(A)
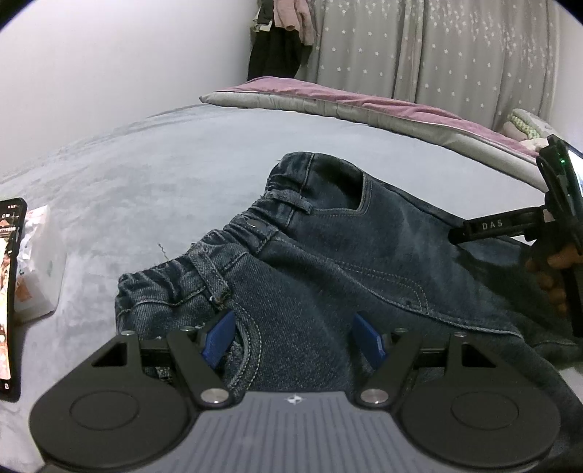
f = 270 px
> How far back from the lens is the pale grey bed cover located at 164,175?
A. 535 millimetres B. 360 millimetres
B.
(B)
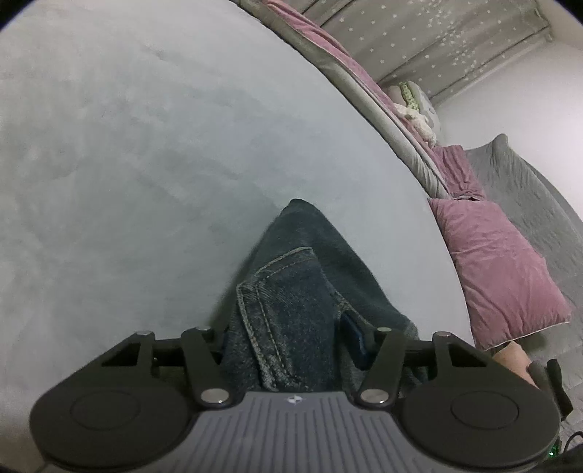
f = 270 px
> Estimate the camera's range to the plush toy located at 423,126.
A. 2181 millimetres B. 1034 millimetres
B.
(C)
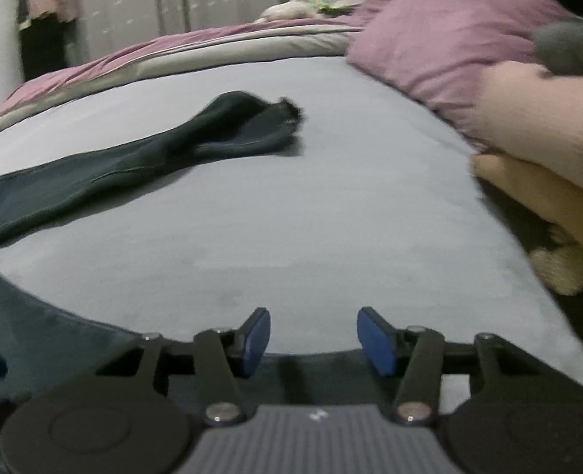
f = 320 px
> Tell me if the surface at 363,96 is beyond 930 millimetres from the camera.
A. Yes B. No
B.
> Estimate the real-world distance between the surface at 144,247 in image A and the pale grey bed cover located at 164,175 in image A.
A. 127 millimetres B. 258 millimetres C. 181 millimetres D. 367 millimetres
C.
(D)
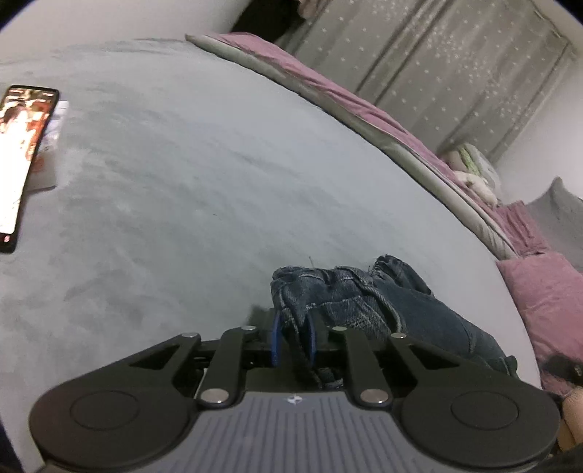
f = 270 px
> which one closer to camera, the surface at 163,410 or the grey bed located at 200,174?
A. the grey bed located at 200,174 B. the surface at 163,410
B.
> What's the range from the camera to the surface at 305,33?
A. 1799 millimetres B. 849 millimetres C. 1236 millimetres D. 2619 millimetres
A.
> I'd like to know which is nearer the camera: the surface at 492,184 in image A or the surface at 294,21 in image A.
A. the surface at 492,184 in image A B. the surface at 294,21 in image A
A.
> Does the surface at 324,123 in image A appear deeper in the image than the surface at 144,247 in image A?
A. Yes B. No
A.
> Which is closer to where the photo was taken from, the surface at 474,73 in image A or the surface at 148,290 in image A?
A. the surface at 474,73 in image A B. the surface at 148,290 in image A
B.
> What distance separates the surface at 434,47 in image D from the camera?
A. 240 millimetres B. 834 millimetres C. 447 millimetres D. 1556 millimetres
D.
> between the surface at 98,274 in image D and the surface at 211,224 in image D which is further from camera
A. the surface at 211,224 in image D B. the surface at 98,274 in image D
A.
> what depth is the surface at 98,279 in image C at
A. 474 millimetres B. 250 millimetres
B.
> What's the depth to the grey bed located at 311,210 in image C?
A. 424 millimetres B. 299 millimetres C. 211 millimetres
B.
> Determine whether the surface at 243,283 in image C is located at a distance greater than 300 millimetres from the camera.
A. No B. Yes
A.
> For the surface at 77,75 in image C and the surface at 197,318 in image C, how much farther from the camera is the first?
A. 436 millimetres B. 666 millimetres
B.
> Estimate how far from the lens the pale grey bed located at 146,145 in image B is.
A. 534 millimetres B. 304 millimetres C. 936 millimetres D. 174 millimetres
D.
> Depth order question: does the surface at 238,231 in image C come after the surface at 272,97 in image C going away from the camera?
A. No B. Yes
A.
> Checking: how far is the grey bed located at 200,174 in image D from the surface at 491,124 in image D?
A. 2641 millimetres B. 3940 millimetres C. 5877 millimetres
A.
